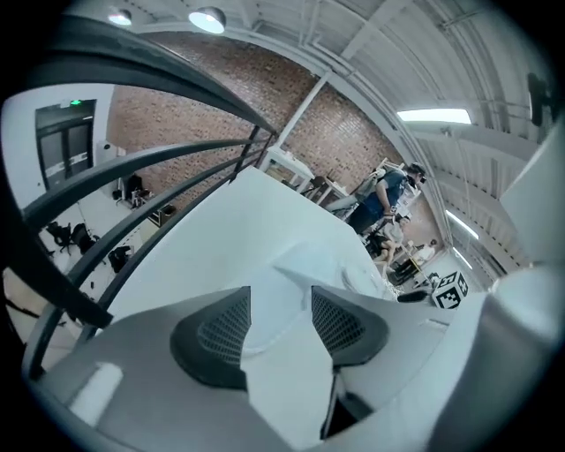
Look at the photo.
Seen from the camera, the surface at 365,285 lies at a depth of thirty-three centimetres.
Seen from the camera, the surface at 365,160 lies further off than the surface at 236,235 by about two hundred twenty-four centimetres.
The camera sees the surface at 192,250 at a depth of sixteen centimetres.
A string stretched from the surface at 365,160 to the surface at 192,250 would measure three hundred thirty-four centimetres.
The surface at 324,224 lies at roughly forty-eight centimetres from the camera.
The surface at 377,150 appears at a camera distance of two hundred thirty-two centimetres.
